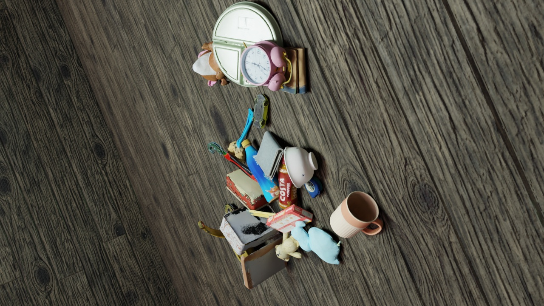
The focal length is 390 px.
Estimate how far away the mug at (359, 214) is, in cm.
95.9
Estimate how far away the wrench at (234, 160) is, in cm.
136.1
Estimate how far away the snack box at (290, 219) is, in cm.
120.0
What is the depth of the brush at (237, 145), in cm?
132.2
